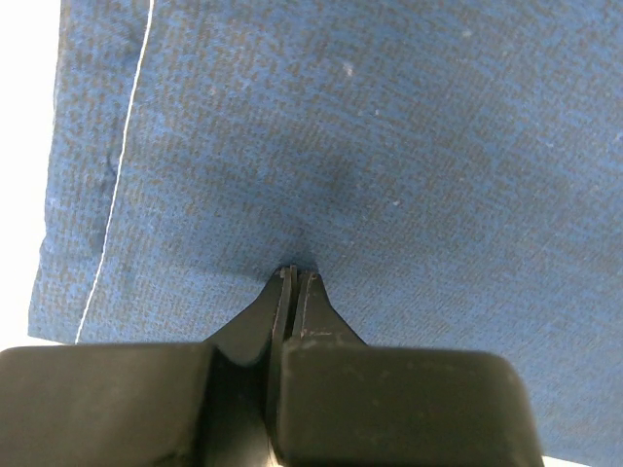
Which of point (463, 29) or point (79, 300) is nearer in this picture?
point (463, 29)

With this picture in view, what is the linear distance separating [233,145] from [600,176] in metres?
0.122

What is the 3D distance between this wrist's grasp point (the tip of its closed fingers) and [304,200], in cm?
3.7

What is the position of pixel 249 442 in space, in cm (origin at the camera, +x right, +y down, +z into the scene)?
(-1.0, 3.4, 6.4)

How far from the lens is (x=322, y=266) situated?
0.463 ft

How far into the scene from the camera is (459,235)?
0.450ft

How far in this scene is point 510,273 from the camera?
0.148 meters

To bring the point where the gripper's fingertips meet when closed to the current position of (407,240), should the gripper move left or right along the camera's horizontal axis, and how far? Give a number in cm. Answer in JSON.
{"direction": "right", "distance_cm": 4.0}

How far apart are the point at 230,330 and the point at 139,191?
0.061 m

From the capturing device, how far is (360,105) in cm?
11.1

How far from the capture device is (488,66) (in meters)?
0.108

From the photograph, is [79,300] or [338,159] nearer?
[338,159]

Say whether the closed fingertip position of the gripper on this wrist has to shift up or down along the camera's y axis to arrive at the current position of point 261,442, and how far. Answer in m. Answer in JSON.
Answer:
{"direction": "down", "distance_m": 0.021}

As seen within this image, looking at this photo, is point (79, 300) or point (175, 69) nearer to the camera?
point (175, 69)

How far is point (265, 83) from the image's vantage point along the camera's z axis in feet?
0.351

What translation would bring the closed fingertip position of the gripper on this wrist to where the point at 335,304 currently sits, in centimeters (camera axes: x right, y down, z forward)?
(1.5, 1.0, 0.2)

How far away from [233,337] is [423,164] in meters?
0.080

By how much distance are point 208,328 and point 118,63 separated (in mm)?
99

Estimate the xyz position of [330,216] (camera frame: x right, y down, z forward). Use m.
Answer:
(0.006, -0.007, 0.130)

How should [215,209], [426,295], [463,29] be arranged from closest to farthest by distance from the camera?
[463,29], [215,209], [426,295]

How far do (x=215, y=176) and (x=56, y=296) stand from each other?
0.078 m

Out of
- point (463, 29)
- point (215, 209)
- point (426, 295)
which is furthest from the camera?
point (426, 295)

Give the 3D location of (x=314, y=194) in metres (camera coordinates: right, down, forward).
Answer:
(0.001, -0.014, 0.125)

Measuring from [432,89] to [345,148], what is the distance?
0.099 ft

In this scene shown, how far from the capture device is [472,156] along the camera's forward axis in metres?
0.122

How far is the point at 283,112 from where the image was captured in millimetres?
111

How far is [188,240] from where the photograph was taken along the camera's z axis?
0.132m
